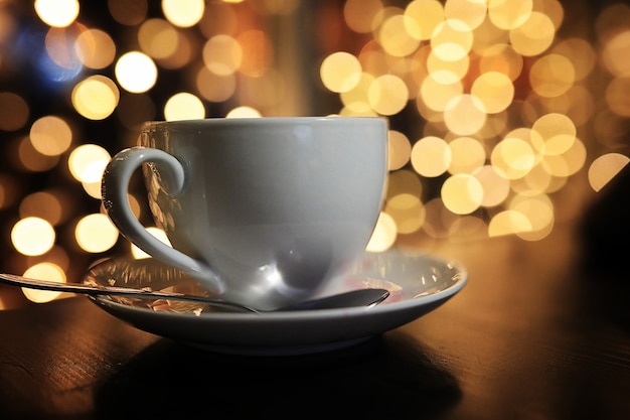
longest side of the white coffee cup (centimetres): 12
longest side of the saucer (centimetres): 14
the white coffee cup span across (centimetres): 8
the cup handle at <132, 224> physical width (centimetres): 3
